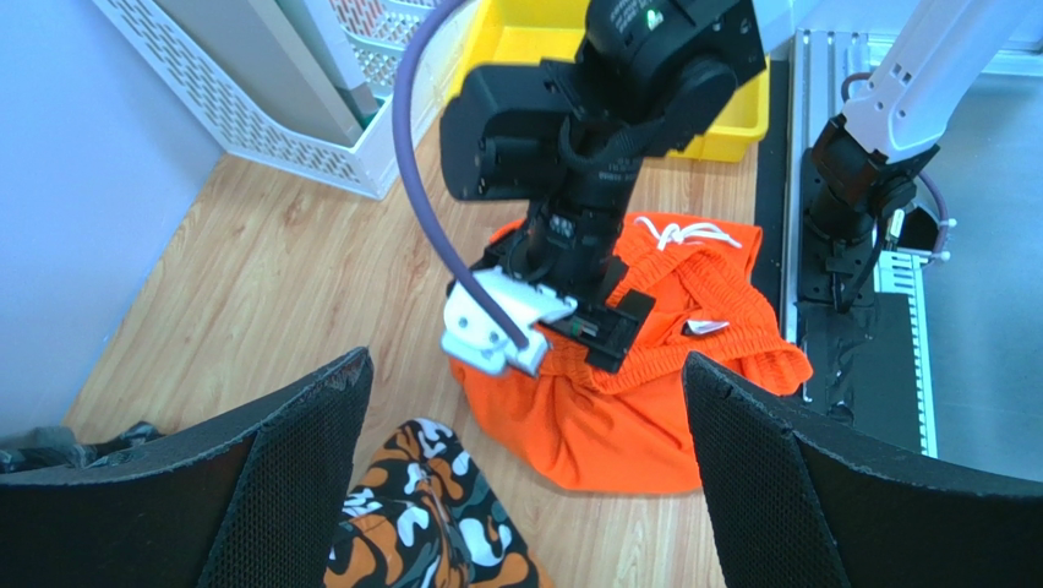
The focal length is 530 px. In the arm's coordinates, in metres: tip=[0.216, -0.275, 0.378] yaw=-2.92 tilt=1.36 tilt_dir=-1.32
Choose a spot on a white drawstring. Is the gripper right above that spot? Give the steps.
White drawstring: pixel (704, 229)
Going straight down, the gripper lands at: (585, 509)
Offset right in the picture ≈ 0.134 m
Offset up in the picture ≈ 0.265 m
Picture right, in the arm's axes = (cos(yaw), sin(yaw)) = (cos(-2.92), sin(-2.92)) = (-0.976, -0.220)
Picture up, in the arm's axes = (-sin(yaw), cos(yaw)) = (0.220, -0.976)
Move = offset right × picture right + offset up × picture up = 0.134 × (-0.976, -0.220) + 0.265 × (0.220, -0.976) = (-0.072, -0.288) m
New position = tip + move = (0.216, -0.275) + (-0.072, -0.288) = (0.144, -0.563) m
Distance to move = √((-0.072)² + (-0.288)²) = 0.297 m
Lined up (within 0.02 m)? 0.297 ≥ 0.02, so no
